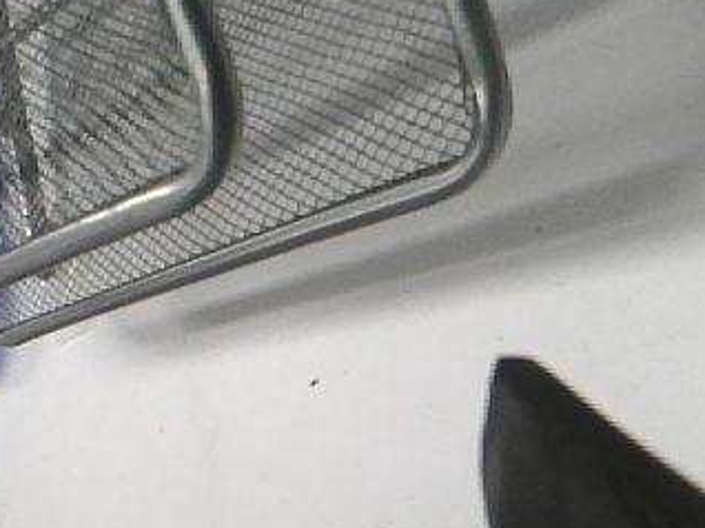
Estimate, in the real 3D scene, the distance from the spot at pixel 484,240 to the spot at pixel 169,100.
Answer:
10.8 centimetres
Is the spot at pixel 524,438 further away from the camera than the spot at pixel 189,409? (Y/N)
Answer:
N
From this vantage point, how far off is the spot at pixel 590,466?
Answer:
9.4 centimetres
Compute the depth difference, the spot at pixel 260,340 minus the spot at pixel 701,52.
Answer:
9.7 centimetres
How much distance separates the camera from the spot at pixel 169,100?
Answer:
16.9 centimetres
